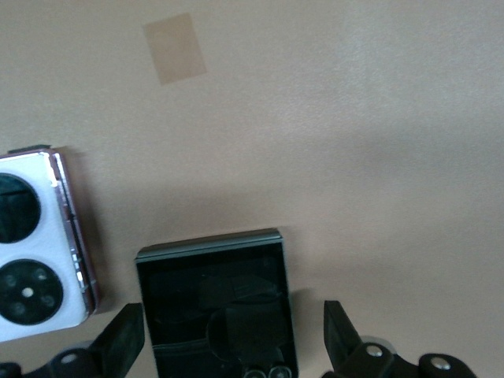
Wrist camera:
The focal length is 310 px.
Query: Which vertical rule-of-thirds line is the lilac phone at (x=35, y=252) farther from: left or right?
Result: Right
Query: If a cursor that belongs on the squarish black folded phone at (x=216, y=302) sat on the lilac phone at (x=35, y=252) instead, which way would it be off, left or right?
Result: Left
